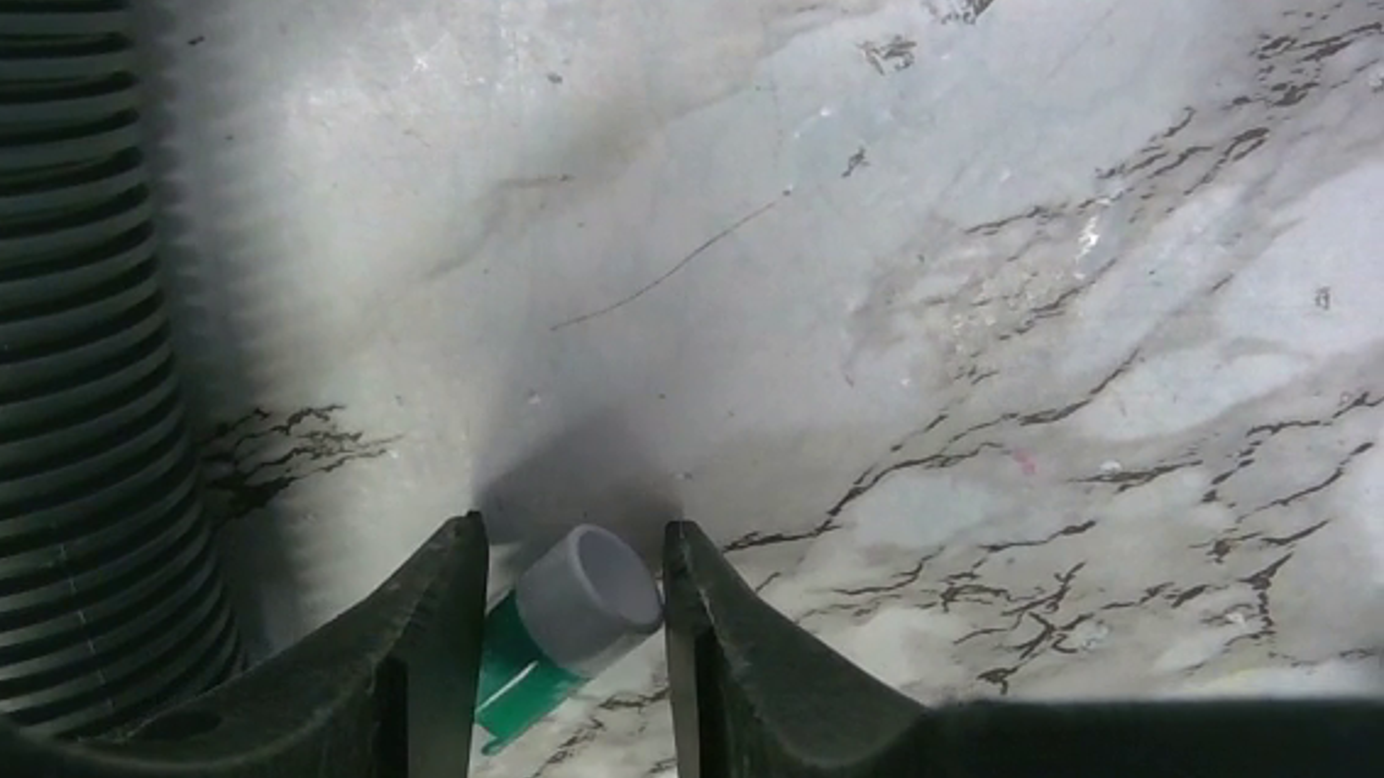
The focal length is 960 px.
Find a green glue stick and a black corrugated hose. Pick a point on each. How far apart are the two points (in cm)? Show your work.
Green glue stick: at (583, 607), depth ≈ 13.8 cm
Black corrugated hose: at (23, 554), depth ≈ 11.5 cm
Gap across the image ≈ 6.8 cm
Depth gap = 13.8 - 11.5 = 2.3 cm
Straight-line distance = sqrt(gap across the image^2 + depth gap^2) = sqrt(6.8^2 + 2.3^2) = 7.2 cm
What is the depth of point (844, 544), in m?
0.150
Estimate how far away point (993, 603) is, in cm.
15.2
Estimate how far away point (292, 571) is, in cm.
16.2
